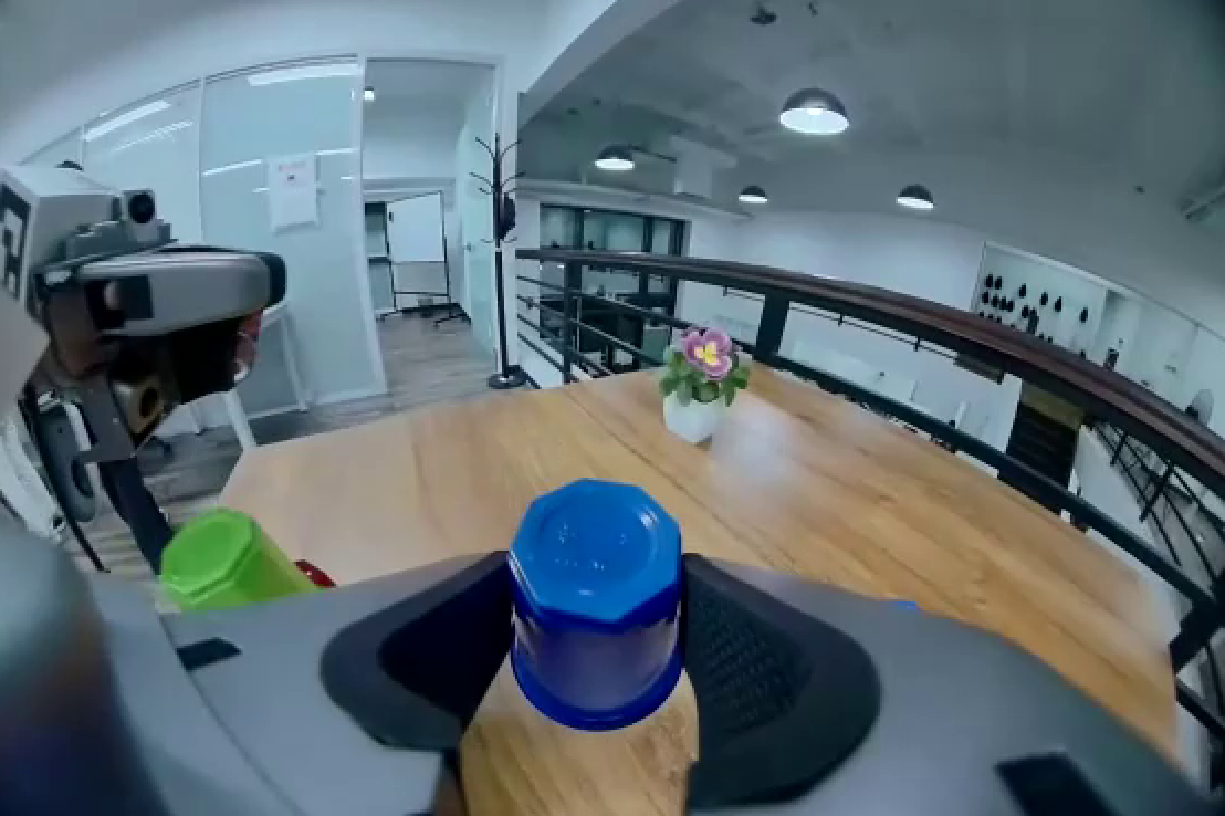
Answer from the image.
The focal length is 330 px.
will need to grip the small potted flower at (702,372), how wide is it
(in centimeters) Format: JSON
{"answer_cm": 9.4}

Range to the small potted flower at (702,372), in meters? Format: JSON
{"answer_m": 0.371}

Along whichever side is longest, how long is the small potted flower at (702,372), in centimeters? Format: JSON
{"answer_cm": 13.8}

